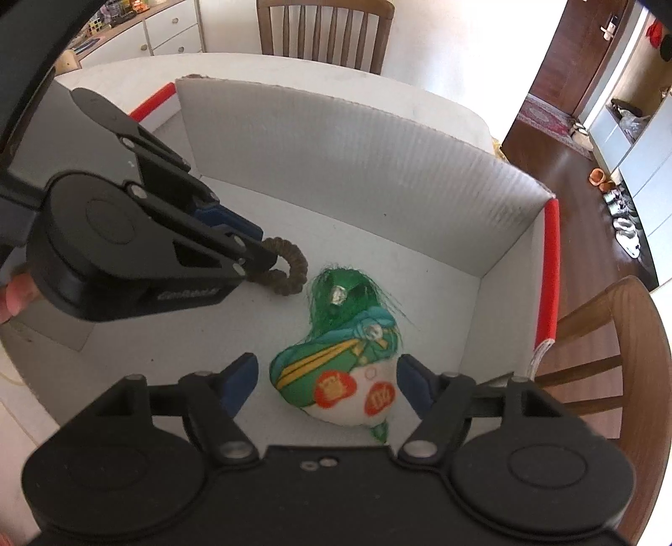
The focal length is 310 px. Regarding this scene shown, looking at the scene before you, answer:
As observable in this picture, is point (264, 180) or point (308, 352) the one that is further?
point (264, 180)

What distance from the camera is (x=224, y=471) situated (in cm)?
5.1

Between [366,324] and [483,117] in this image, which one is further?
[483,117]

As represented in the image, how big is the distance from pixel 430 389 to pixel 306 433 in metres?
0.112

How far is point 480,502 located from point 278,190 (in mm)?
259

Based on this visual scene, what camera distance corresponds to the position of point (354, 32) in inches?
30.44

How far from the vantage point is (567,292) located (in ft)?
3.683

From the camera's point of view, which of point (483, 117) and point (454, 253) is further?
point (483, 117)

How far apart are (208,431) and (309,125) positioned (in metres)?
0.194

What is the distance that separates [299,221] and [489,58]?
104.9 centimetres

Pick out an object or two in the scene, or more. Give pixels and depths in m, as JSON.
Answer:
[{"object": "stuffed cloth ornament", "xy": [339, 369], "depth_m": 0.170}, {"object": "box floor", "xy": [378, 252], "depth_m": 0.247}]

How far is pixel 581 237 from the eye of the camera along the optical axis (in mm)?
1284

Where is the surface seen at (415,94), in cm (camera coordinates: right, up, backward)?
(11.6, 27.3, -36.5)

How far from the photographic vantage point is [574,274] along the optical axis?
1172 mm

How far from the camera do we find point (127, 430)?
54 millimetres

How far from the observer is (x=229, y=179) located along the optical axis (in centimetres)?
26.4

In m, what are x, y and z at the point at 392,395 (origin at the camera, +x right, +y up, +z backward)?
(0.037, -0.063, -0.179)

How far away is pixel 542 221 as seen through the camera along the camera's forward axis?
0.154 meters
